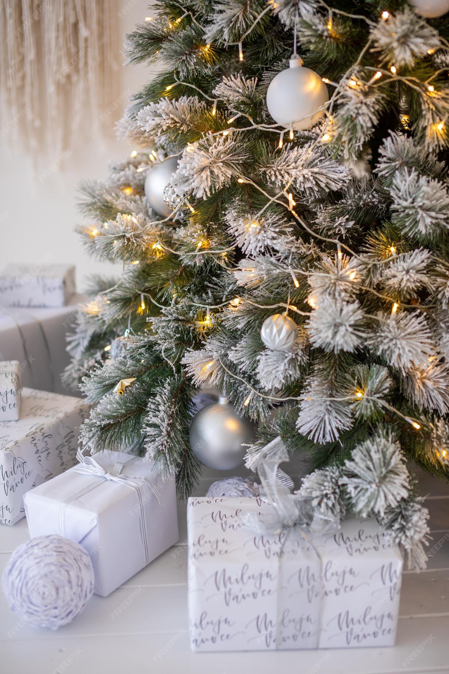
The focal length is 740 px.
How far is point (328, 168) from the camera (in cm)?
97.4
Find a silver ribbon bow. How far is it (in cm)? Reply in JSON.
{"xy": [292, 538], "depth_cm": 92.3}
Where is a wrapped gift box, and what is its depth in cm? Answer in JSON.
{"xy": [288, 582], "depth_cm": 88.7}
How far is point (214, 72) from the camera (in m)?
1.079
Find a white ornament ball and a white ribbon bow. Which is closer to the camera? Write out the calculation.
White ornament ball: pixel (296, 96), depth ~ 92.0 cm
White ribbon bow: pixel (113, 476), depth ~ 104.8 cm
Comparison: 92.0 < 104.8
Closer to the camera: white ornament ball
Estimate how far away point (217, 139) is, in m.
1.003
